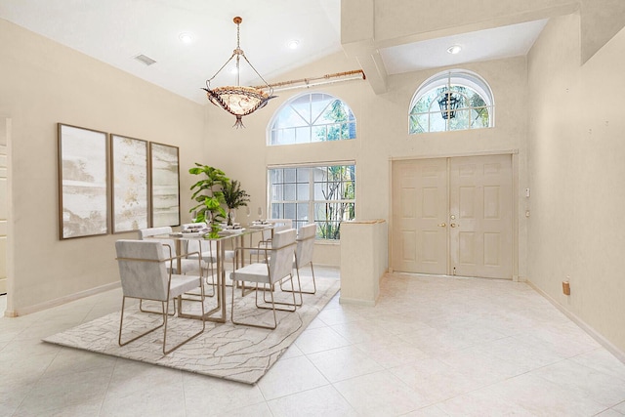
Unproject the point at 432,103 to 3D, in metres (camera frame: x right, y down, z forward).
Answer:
(1.93, -1.71, 5.24)

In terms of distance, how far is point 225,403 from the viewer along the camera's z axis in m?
1.94

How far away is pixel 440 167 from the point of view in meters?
5.14

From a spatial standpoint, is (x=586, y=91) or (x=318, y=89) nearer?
(x=586, y=91)

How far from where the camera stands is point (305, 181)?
20.0 ft

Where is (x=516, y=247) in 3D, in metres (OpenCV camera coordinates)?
(2.98, 0.57, 4.74)

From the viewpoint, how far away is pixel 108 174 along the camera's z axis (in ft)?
14.7

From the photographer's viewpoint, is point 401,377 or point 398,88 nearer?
point 401,377

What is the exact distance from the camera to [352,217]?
5742 mm

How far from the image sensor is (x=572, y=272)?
3184mm

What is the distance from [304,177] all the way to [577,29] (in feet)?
13.7

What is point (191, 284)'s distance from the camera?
2.92 m

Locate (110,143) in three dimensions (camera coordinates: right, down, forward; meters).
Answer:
(-2.80, -0.91, 4.49)

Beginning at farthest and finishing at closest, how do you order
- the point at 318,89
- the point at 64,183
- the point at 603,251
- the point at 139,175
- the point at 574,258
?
the point at 318,89 > the point at 139,175 > the point at 64,183 > the point at 574,258 > the point at 603,251

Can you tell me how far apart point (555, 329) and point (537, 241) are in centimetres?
154

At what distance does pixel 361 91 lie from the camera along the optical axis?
5496mm

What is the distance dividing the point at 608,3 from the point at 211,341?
4535 mm

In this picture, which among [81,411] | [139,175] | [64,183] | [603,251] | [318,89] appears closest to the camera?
[81,411]

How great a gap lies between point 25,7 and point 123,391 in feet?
12.8

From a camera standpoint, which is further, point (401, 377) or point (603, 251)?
point (603, 251)

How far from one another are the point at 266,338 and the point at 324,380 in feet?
2.67

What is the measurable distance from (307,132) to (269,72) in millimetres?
1255

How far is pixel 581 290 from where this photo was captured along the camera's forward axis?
9.87 feet
